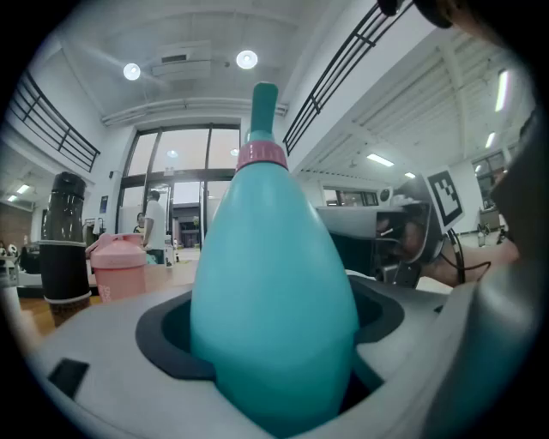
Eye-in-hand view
> Give me the depth of the point at (316, 202). (Unit: cm) Return JSON.
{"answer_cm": 382}
> Distance of the point at (248, 123) from the lens, in cm? Return JSON.
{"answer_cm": 327}
